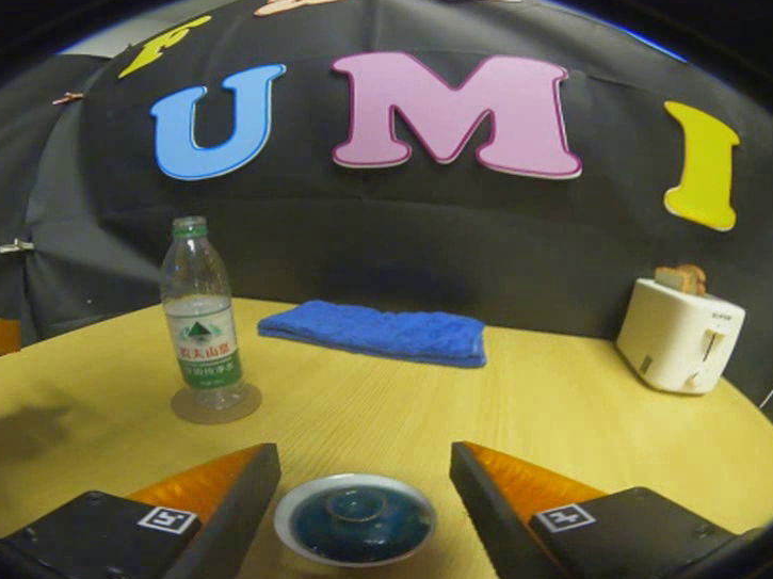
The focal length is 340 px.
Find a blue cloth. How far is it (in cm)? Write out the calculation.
Location: (435, 338)
Edges: (264, 317), (481, 343)
Size in the image = sqrt((481 - 264)^2 + (343 - 317)^2) = 219 px
Real size ≈ 35.7 cm
Depth = focal length * real size / size in the image = 340 * 35.7 / 219 = 55.4 cm
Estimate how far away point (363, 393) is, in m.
0.397
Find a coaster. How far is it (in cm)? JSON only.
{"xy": [194, 413], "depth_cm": 33.1}
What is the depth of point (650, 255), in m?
0.446
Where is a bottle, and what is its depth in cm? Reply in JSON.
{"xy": [194, 285], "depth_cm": 27.7}
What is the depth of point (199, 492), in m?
0.092
